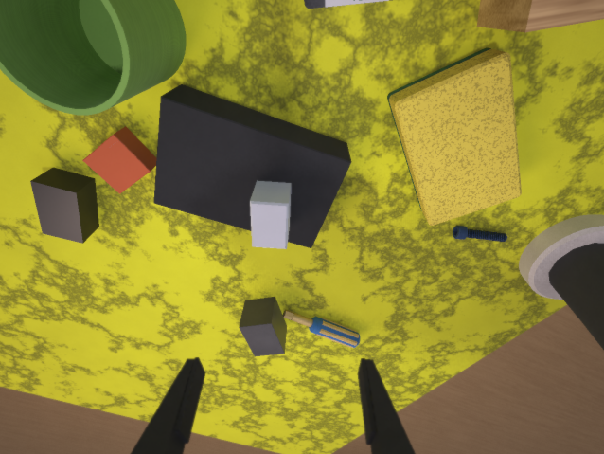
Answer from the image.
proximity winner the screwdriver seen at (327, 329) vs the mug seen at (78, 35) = the mug
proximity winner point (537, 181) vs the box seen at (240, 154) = the box seen at (240, 154)
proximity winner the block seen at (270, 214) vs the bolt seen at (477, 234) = the block
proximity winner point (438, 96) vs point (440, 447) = point (438, 96)
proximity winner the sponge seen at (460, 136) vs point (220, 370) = the sponge seen at (460, 136)
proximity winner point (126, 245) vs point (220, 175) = point (220, 175)
